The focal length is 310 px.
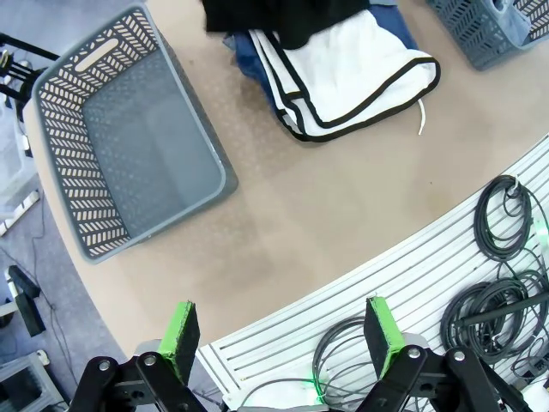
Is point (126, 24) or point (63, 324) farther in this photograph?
point (63, 324)

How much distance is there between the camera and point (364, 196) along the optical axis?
441 millimetres

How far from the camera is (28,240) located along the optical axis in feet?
4.86

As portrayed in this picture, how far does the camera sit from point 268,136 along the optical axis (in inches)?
17.71

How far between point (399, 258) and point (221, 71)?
18.65 inches

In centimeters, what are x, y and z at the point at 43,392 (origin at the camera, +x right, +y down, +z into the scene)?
(-146.8, 117.9, 131.0)

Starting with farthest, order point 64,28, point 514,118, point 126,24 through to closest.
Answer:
point 64,28
point 514,118
point 126,24

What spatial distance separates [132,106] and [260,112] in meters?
0.22

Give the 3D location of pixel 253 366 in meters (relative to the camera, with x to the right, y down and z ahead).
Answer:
(-0.043, 0.342, 0.610)

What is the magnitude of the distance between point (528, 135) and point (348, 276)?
44.6 centimetres

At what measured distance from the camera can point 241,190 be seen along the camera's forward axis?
0.46 meters

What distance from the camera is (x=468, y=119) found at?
0.42m

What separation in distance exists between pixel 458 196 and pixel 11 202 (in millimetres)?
2242

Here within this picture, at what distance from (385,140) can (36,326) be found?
6.945ft

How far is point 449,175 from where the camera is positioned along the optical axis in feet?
1.40

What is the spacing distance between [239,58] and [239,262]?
0.30 metres

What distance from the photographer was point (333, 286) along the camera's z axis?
23.21 inches

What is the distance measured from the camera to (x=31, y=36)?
145.0 centimetres

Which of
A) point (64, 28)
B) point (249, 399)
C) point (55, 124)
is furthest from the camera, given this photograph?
point (64, 28)

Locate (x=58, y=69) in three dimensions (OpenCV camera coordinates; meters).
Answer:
(-0.330, -0.211, 0.361)

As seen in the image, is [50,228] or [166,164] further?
[50,228]

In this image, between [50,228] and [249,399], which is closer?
[249,399]

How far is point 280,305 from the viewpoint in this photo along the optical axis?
1.495 feet
